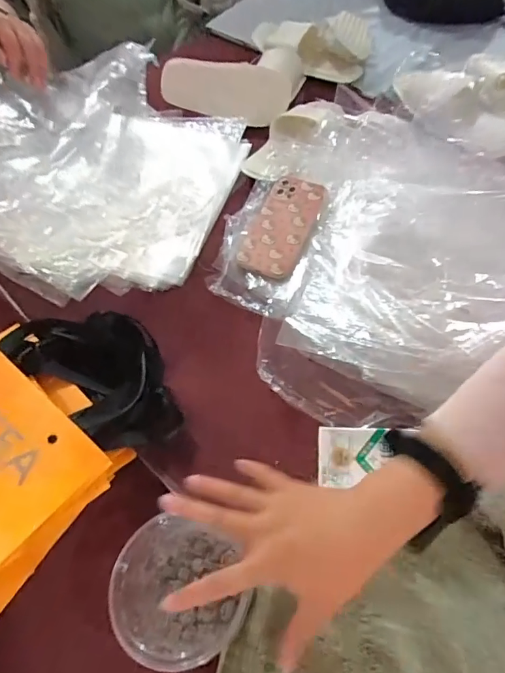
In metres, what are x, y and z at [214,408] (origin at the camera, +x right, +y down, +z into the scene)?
(-0.041, 0.081, 0.513)

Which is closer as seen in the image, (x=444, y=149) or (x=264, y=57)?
(x=444, y=149)

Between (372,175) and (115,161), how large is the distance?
37.0 centimetres

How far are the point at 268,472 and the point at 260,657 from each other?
0.168 m

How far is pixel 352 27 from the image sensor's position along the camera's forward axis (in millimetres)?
856

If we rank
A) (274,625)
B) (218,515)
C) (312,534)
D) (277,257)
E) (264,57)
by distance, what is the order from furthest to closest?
(264,57), (277,257), (274,625), (218,515), (312,534)

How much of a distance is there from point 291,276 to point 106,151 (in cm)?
32.3

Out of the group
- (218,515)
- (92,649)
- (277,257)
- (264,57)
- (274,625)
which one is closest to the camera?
(218,515)

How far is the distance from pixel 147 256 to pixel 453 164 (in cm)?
44.2

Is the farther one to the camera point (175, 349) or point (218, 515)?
point (175, 349)

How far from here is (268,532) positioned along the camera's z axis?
0.330m

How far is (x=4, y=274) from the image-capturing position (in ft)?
2.094

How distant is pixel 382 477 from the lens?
12.60 inches

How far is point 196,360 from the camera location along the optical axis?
540 mm

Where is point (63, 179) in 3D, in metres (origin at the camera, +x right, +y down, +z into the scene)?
(-0.249, -0.209, 0.611)

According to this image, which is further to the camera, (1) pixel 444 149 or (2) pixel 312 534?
(1) pixel 444 149

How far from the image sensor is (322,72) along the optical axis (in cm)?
82.5

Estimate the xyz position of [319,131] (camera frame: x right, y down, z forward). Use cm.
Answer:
(10.1, -30.7, 65.5)

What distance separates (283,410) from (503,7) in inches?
38.24

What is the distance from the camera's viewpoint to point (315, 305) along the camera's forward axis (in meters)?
0.547

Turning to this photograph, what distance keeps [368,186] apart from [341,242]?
3.87 inches

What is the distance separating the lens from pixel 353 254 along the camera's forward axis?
0.566m

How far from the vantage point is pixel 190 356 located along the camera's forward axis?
0.545 metres
